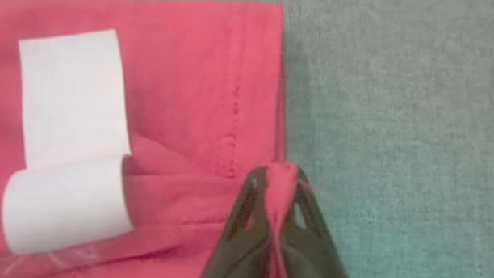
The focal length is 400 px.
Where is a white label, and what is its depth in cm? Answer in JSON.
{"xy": [72, 98], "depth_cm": 10.1}
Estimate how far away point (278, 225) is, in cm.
7.9
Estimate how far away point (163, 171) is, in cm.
10.1
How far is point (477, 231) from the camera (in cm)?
13.2
